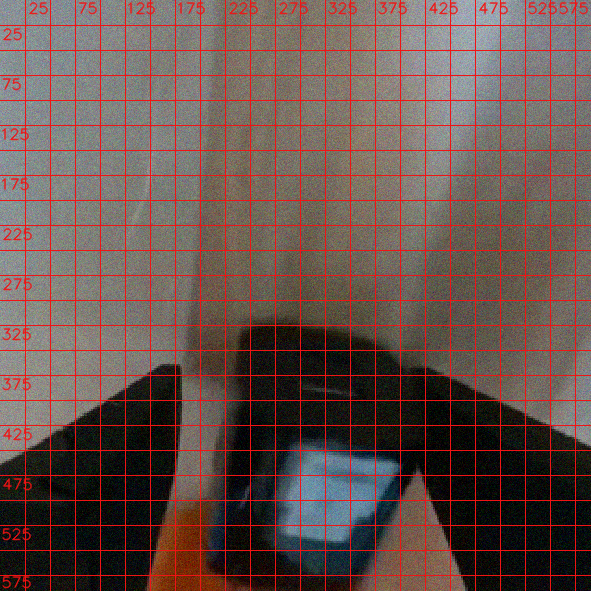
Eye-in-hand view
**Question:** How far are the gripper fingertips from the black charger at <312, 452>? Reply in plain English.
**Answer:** Distance from the fingertips to the black charger at <312, 452>: 24 mm.

